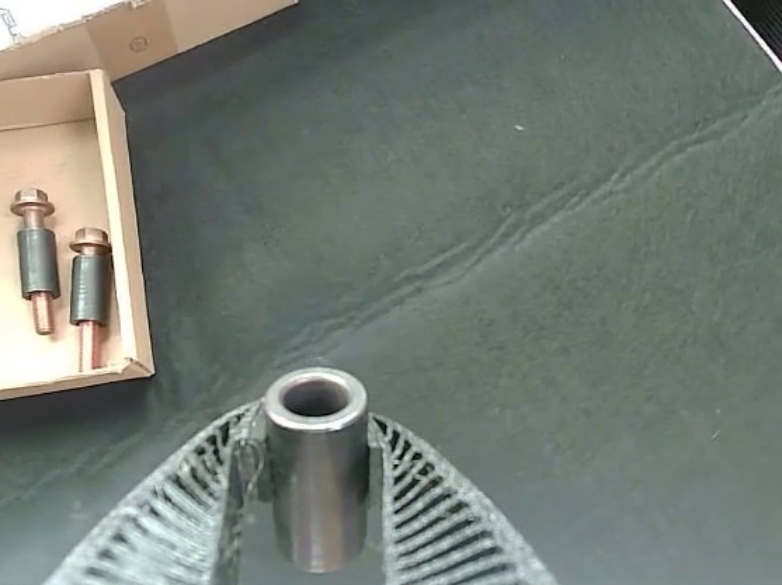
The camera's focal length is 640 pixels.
What size is the smooth grey gripped sleeve along its longest edge? Report lengths in cm. A rough figure will do. Just the number.
4
Depth-wise, which is further back, the smooth grey gripped sleeve or the cardboard box?
cardboard box
How wide is the smooth grey gripped sleeve from the gripper's point of view? Report lengths in cm. A rough figure will do. Just the number.
2
